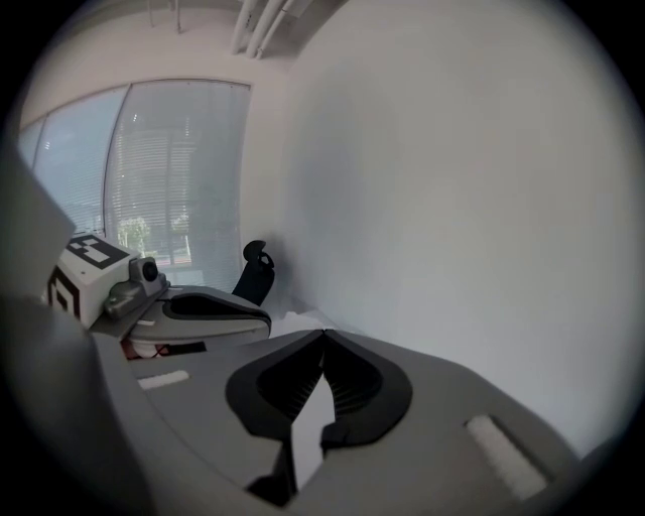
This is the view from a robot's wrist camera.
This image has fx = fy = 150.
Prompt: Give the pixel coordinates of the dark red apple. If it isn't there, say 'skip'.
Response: skip

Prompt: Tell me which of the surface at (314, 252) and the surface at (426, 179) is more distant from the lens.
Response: The surface at (314, 252)

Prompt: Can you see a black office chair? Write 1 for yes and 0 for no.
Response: 1

